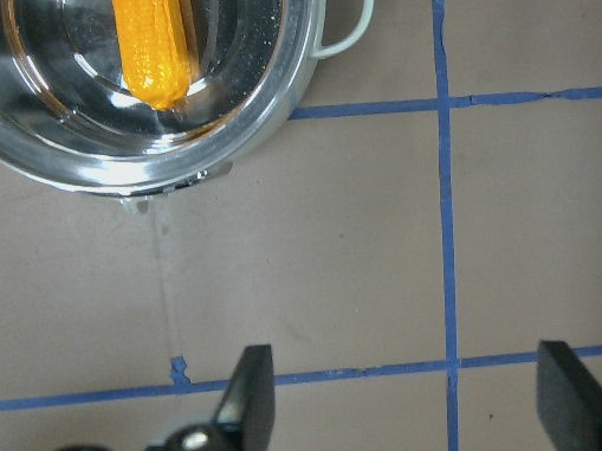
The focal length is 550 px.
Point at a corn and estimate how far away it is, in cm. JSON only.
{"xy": [155, 63], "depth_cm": 36.1}
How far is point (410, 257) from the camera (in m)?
0.480
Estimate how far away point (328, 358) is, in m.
0.488
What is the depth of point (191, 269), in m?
0.469
